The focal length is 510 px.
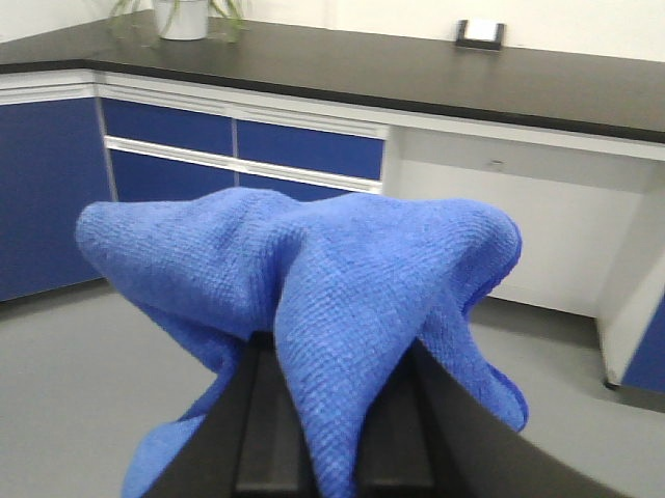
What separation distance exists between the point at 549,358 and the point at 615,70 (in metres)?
0.852

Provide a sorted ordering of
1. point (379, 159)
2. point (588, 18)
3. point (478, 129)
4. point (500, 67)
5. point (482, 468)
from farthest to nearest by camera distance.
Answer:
point (588, 18)
point (500, 67)
point (379, 159)
point (478, 129)
point (482, 468)

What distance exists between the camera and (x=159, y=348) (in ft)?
4.892

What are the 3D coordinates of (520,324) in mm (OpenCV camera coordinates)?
(605, 300, 1663)

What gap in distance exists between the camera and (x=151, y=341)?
59.61 inches

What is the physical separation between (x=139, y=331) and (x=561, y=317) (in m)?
1.334

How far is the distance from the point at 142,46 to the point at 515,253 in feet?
4.971

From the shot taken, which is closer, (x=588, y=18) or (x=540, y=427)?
(x=540, y=427)

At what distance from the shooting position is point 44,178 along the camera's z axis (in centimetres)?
141.2

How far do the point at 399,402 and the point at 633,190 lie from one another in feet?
5.204

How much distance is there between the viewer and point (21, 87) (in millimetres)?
1278

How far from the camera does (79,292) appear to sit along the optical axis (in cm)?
169.3

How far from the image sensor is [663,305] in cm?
121.3

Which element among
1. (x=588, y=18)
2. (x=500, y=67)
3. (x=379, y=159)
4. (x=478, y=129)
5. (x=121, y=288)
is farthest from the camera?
(x=588, y=18)

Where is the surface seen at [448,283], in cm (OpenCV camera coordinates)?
(2.6, 1.2, 11.4)

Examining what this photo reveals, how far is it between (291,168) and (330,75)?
25.1cm

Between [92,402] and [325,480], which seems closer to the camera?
[325,480]

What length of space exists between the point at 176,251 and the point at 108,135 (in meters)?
1.464

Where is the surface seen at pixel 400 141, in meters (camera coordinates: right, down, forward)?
(0.193, -0.251, 1.441)

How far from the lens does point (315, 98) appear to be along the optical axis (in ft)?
3.896

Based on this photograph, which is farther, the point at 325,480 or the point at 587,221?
the point at 587,221

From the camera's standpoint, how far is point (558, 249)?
1.588 meters

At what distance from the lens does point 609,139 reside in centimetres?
105.8
